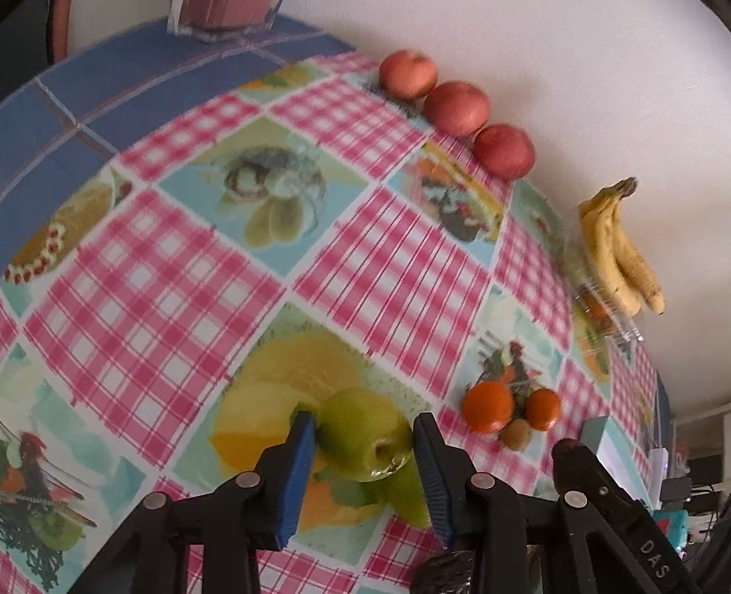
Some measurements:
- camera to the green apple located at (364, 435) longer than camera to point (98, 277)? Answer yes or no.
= no
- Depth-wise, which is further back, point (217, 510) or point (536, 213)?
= point (536, 213)
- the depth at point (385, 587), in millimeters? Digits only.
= 128
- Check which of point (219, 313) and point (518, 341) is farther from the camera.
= point (518, 341)
